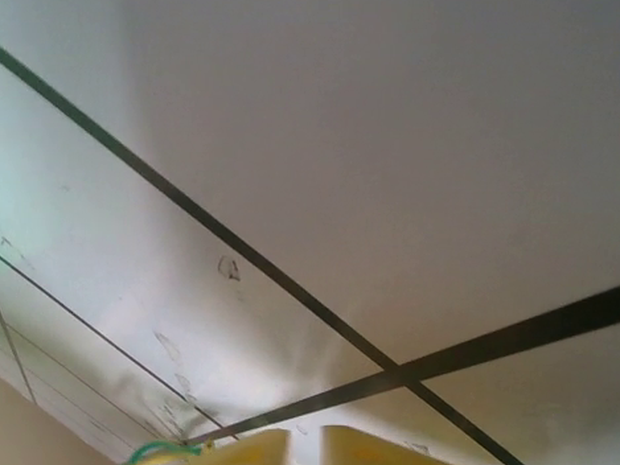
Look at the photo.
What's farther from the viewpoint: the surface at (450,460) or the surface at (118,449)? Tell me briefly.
The surface at (118,449) is more distant.
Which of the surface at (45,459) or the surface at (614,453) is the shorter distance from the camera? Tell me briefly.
The surface at (614,453) is the nearer one.
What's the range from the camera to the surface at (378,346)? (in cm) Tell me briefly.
Approximately 7.5 centimetres.
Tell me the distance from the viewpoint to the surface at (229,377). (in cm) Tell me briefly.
Approximately 12.0 centimetres.
